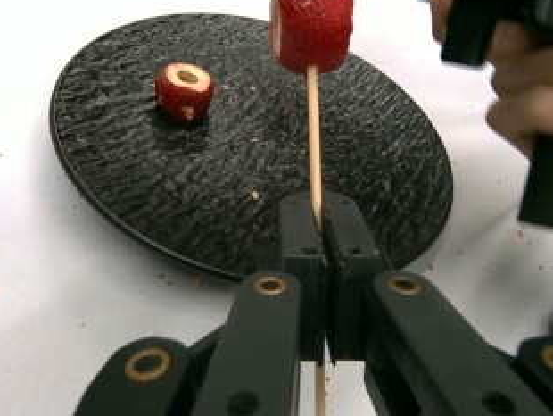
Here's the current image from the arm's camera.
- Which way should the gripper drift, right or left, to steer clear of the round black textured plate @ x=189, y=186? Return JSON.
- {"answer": "right"}
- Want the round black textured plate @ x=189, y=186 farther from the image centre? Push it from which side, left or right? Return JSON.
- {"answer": "right"}
